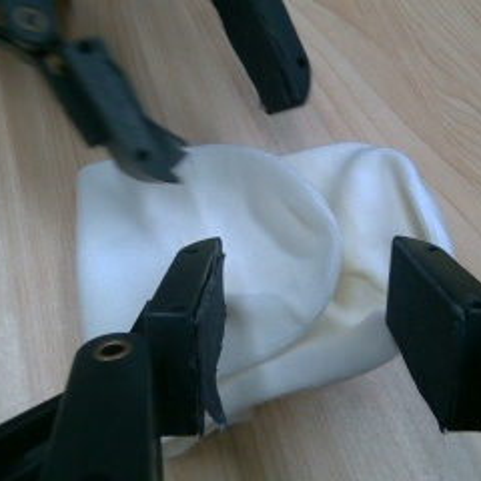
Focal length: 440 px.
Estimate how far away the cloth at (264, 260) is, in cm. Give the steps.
Physical span ≈ 6.1 cm
Edge pixels: (262, 151), (268, 397)
Span in the image = sqrt((268 - 262)^2 + (397 - 151)^2) = 246 px
Distance = focal length * physical span / span in the image = 440 * 6.1 / 246 = 10.9 cm
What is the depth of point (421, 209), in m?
0.107
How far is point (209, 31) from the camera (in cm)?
19.8
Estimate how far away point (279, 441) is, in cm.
12.6
